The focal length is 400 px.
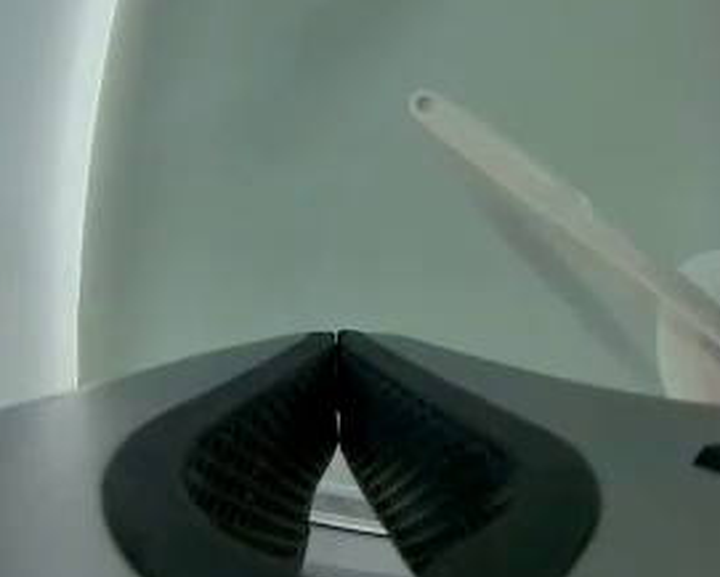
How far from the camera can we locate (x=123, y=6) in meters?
0.324

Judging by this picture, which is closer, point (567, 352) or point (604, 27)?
point (604, 27)

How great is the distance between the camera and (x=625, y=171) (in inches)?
13.03

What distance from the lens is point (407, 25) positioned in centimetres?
30.9

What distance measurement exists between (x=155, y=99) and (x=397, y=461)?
16.06 inches

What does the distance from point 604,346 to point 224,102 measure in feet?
1.466

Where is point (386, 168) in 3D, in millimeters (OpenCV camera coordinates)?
(25, -107, 354)

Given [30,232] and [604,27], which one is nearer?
[604,27]

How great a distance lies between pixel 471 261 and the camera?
0.372 meters

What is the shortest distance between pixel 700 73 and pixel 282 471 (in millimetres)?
469

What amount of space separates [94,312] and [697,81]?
28.13 inches

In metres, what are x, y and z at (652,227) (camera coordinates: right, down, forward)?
(0.281, -0.040, 0.344)

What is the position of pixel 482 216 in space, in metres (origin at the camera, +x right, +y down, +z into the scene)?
(0.112, -0.061, 0.358)

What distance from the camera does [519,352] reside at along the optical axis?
393mm

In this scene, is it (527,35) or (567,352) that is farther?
(567,352)

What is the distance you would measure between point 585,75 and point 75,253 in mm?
597

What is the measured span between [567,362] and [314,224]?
281mm

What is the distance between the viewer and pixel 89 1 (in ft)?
1.038

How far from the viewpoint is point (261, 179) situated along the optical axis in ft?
1.214

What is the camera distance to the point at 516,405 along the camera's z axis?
0.083m

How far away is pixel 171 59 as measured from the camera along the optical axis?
13.37 inches
